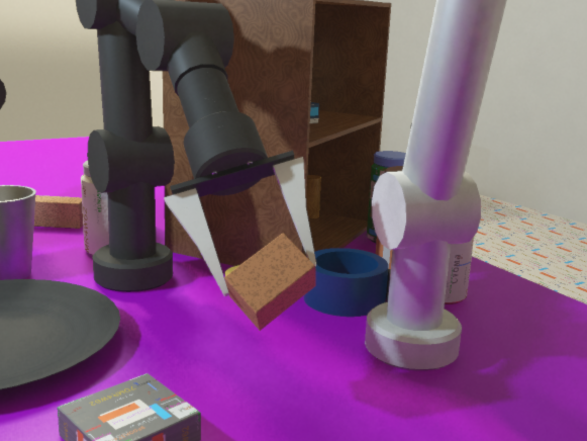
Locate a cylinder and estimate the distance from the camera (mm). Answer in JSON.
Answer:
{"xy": [313, 196], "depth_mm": 1102}

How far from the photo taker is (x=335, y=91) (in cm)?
108.2

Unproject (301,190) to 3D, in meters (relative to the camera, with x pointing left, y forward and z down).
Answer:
(-0.008, 0.624, -0.028)

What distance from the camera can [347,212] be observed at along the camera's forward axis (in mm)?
1128

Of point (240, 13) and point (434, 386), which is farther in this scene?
point (240, 13)

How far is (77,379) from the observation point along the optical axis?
63.0 cm

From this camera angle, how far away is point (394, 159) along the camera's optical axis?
976 mm

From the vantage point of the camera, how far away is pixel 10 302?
0.762 m

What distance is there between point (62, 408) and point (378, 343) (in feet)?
0.976

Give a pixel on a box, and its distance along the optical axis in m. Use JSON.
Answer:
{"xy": [59, 211], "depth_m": 1.033}

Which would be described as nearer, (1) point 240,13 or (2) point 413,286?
(2) point 413,286

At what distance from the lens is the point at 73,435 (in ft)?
1.729

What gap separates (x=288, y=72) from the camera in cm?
80.8

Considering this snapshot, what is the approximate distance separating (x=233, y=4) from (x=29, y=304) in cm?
41.9

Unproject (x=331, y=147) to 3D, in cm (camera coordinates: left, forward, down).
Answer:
(-6.4, 111.0, -12.1)

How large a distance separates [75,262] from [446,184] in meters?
0.525

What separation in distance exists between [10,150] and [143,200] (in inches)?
34.28

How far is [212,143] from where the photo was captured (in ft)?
2.023
